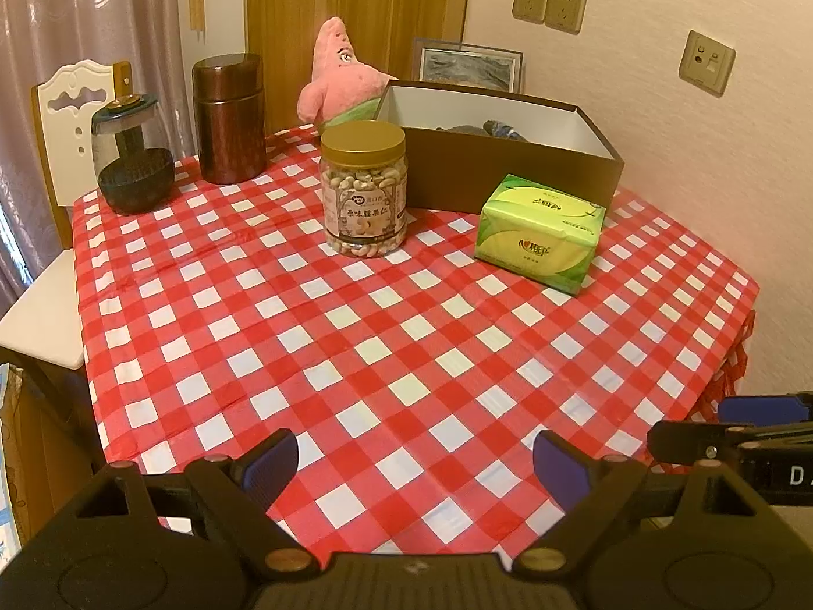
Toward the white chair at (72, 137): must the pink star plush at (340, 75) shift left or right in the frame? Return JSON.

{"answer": "left"}

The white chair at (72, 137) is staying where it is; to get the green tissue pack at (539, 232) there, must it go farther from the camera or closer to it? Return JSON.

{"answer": "farther"}

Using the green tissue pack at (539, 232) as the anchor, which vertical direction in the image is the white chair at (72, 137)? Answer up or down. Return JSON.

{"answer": "up"}

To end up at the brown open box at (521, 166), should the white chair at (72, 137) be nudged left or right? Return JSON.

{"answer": "right"}

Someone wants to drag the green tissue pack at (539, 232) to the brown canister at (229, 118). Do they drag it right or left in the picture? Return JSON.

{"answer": "left"}

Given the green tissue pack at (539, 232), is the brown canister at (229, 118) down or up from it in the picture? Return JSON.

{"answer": "up"}

